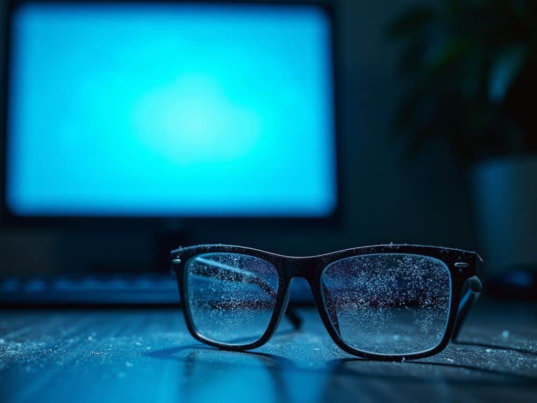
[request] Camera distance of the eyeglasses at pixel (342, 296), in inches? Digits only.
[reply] 13.3
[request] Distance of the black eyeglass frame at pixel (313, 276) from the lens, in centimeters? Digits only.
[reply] 33.7
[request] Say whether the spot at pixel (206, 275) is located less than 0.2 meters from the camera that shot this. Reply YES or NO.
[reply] NO
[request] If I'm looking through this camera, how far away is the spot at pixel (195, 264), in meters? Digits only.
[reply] 0.373
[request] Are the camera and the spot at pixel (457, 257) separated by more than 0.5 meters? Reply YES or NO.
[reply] NO
